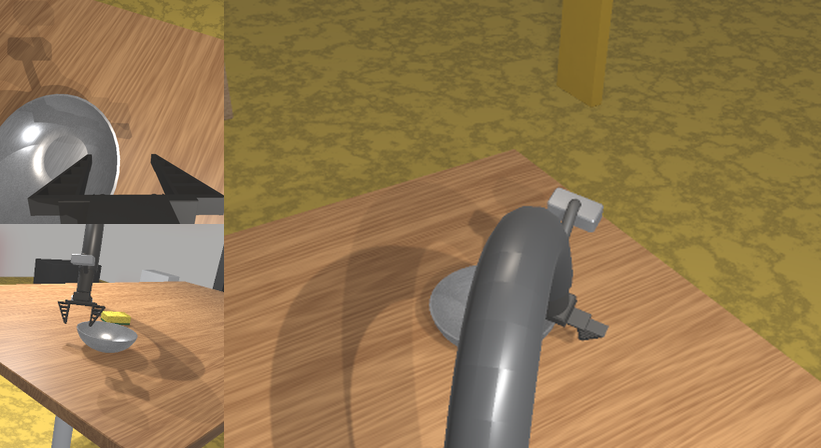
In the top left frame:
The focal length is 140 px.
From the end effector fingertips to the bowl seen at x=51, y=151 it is 4.8 inches.
